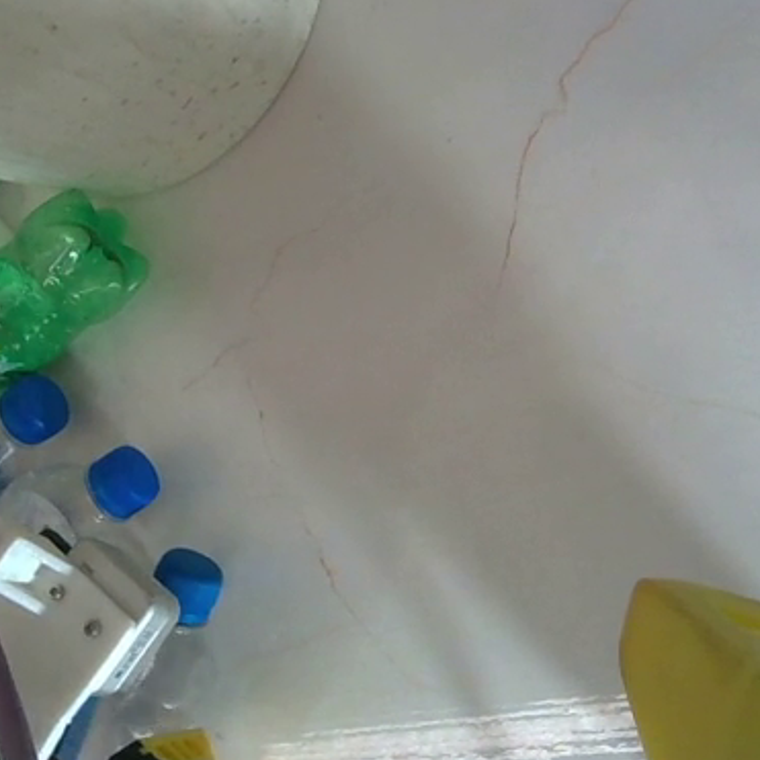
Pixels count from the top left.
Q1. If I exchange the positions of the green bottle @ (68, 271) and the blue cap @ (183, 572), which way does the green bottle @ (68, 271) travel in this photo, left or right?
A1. right

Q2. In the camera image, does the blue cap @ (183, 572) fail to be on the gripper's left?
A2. no

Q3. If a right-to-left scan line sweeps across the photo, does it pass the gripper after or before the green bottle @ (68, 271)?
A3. before

